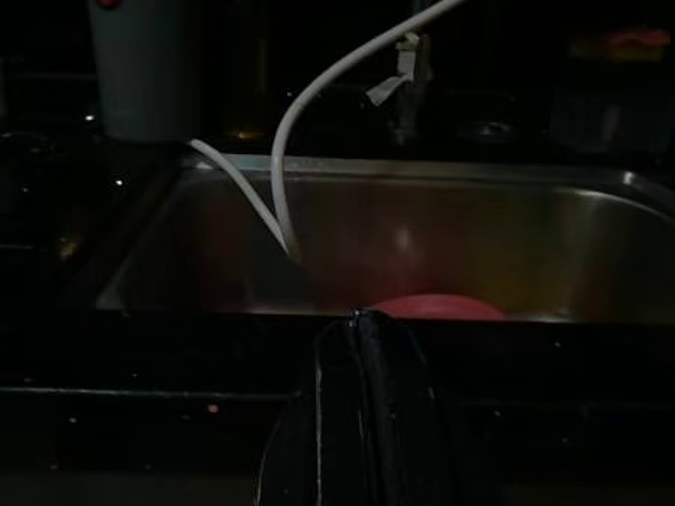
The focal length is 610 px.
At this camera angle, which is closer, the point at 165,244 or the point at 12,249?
the point at 12,249

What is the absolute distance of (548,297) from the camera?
0.75 m

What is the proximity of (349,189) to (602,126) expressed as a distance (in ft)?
1.02

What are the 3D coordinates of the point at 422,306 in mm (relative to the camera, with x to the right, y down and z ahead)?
(99, 62, 715)

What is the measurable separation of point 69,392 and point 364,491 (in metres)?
0.21

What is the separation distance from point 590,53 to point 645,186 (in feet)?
0.54

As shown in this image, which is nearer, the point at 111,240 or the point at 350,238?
the point at 111,240

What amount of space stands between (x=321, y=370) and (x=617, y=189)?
70.1cm

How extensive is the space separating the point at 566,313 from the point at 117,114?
0.57 m

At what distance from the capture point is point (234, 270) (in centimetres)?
70.6

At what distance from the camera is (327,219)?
705 mm

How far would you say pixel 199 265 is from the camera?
661 mm

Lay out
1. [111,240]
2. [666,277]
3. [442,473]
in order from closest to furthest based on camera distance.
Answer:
[442,473] → [111,240] → [666,277]

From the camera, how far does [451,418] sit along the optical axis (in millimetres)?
82

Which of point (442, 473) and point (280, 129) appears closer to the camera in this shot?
point (442, 473)

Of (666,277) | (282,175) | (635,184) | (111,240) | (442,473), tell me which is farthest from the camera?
(635,184)

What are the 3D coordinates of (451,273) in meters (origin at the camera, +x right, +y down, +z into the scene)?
(0.137, 0.024, 0.742)

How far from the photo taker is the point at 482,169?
0.72 m

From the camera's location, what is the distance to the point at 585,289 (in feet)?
2.34

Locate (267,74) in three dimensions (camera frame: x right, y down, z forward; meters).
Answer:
(-0.083, -0.209, 0.701)

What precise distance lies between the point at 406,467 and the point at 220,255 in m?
0.63

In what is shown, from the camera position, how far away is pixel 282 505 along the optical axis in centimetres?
7.1

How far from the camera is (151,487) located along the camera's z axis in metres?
0.30
